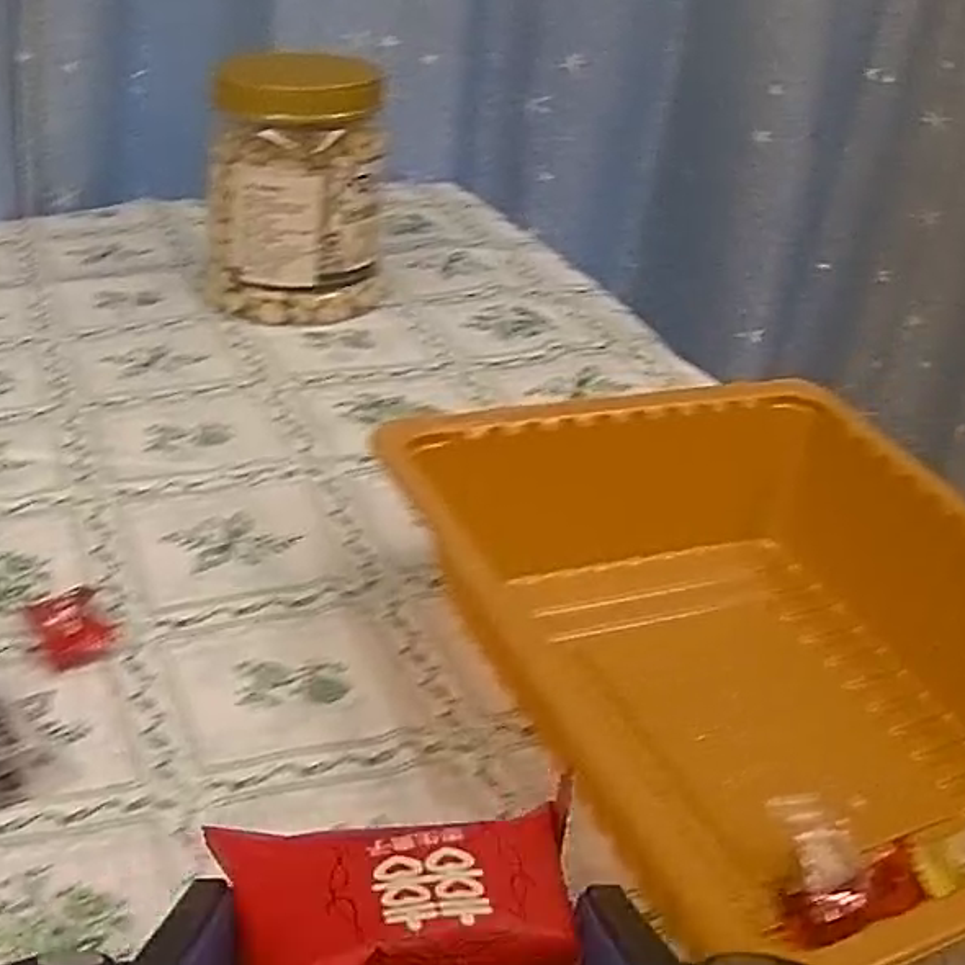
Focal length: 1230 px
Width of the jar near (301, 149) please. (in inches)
3.7
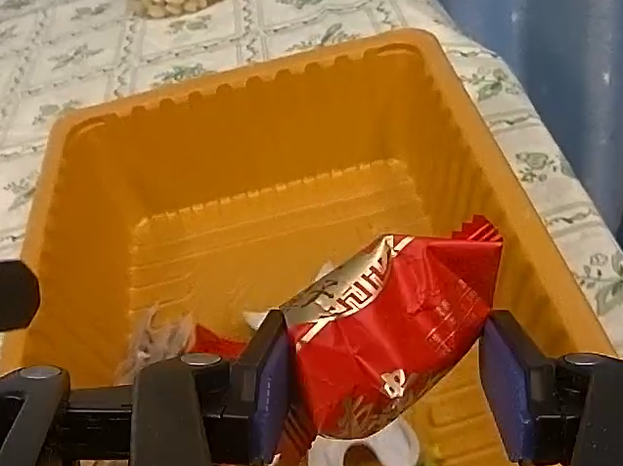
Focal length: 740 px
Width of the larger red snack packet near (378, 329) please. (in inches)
1.1
